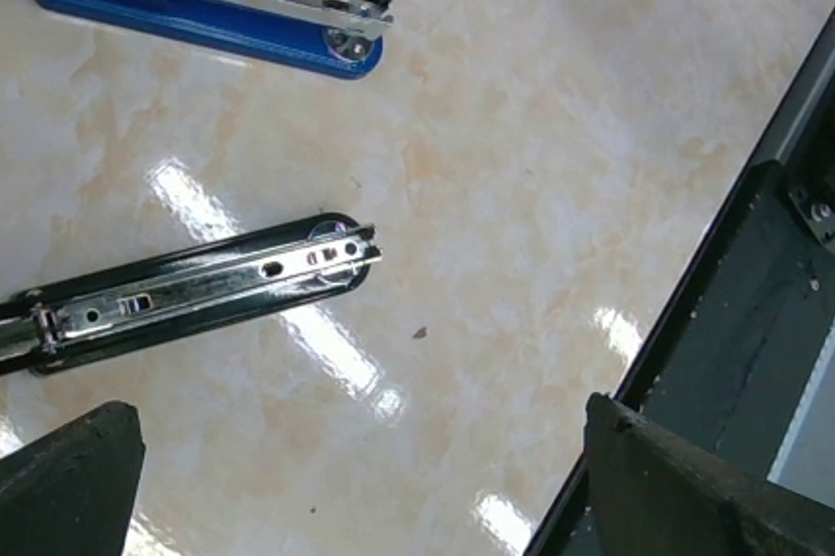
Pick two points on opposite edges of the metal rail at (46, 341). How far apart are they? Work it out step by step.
True size ≈ 3.0 cm
Endpoints: (32, 289), (54, 370)
Size in the image = √((54 − 32)² + (370 − 289)²) = 84 px
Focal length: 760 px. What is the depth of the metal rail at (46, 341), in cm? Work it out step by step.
Depth = focal length × true size / size in the image = 760 × 3.0 / 84 = 27.1 cm
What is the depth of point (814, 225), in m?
0.531
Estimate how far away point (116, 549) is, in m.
0.135
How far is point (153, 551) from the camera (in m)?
0.295
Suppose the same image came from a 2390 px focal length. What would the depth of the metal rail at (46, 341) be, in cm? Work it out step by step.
Depth = focal length × true size / size in the image = 2390 × 3.0 / 84 = 85.4 cm
